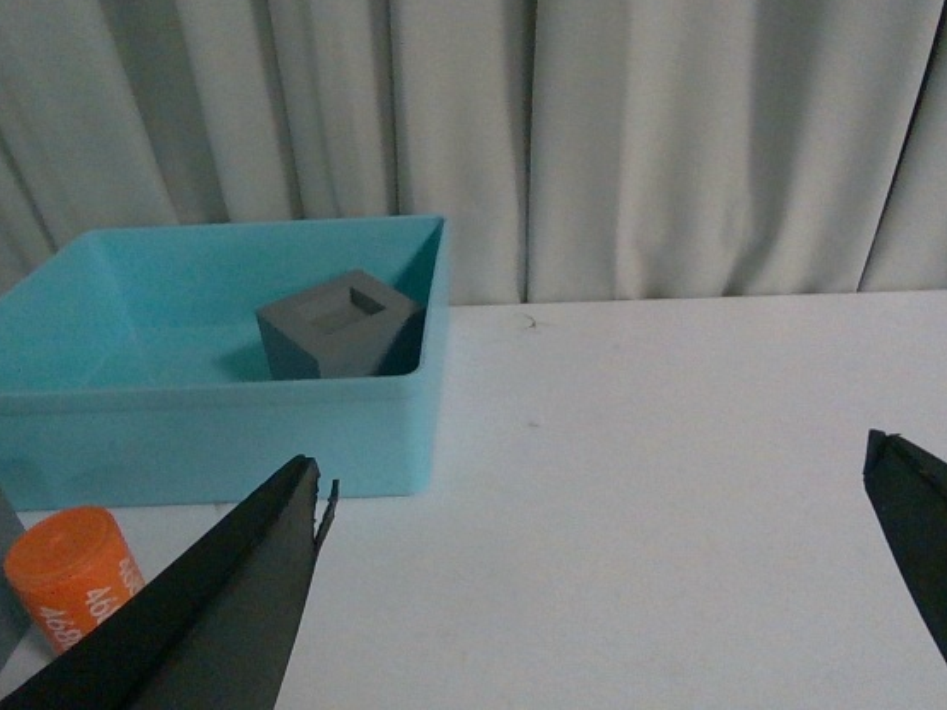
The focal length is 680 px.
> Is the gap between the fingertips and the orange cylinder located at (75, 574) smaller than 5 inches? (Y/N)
N
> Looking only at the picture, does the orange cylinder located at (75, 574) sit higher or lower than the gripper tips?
lower
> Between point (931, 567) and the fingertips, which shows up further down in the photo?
point (931, 567)
